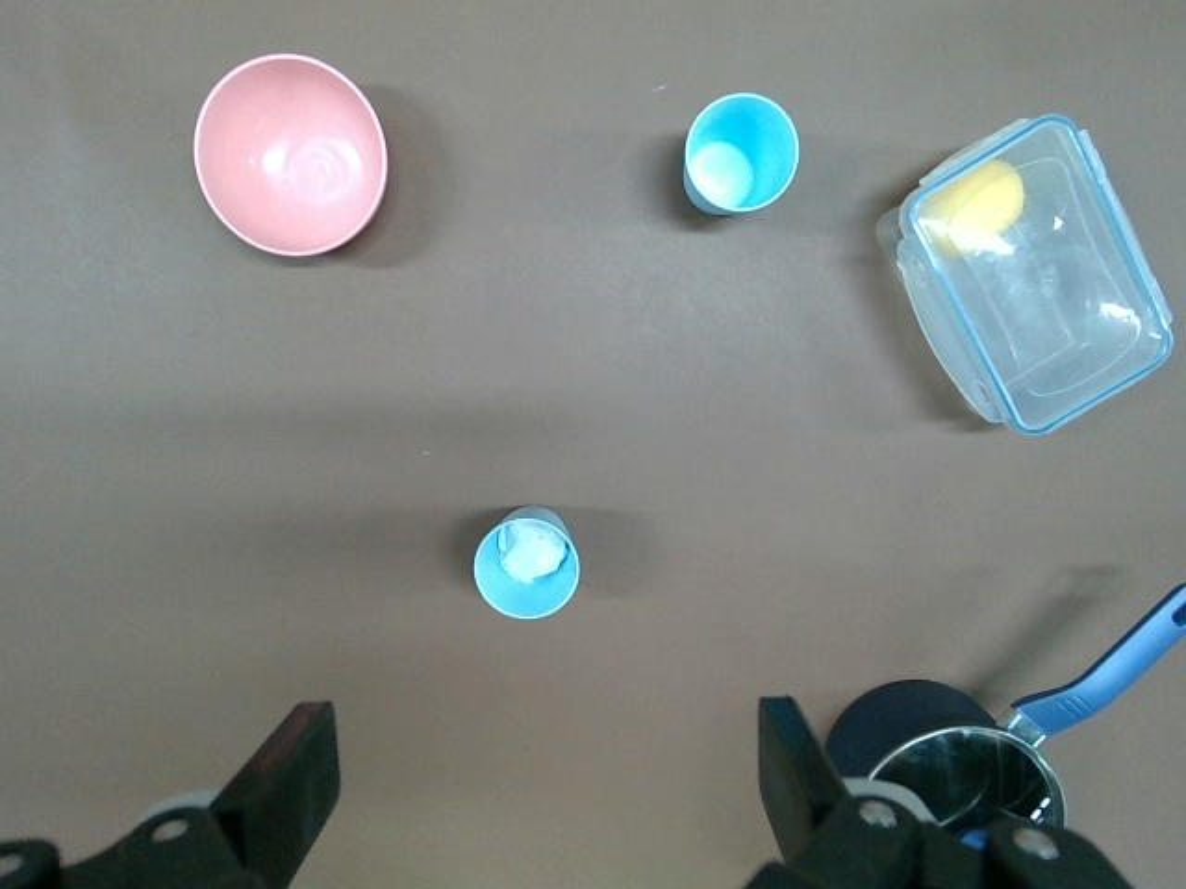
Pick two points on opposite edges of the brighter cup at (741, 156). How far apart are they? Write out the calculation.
True size ~ 8.6 cm
Edges: (741, 93), (741, 212)
Apparent size = 212 - 93 = 119 px
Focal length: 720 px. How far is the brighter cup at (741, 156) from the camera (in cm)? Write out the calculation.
Distance = focal length * true size / apparent size = 720 * 8.6 / 119 = 52.0 cm
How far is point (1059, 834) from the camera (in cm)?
9.5
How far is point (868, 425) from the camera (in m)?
0.590
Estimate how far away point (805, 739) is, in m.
0.128
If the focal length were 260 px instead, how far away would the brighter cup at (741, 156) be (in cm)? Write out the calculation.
Distance = focal length * true size / apparent size = 260 * 8.6 / 119 = 18.8 cm
